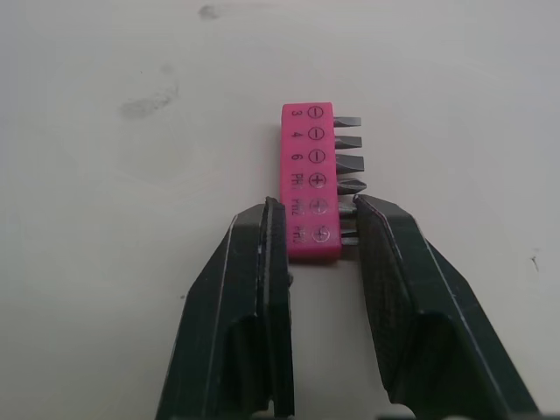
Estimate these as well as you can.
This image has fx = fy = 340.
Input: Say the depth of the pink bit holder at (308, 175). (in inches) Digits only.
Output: 3.8
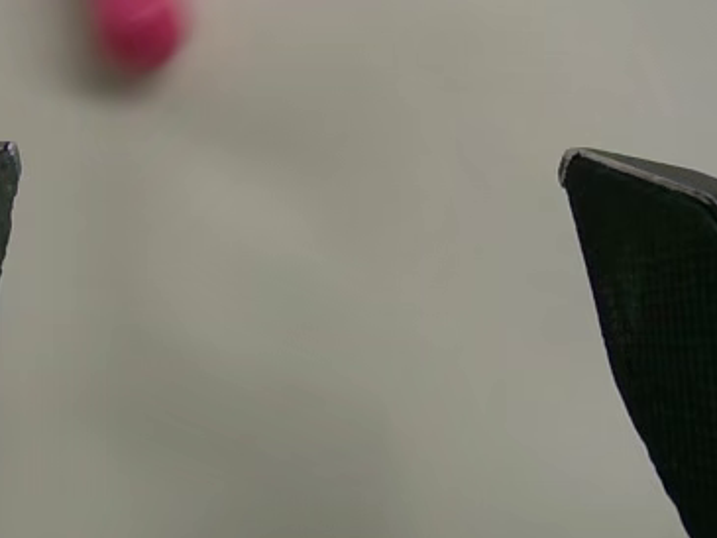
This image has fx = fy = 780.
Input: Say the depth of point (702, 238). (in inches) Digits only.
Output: 2.9
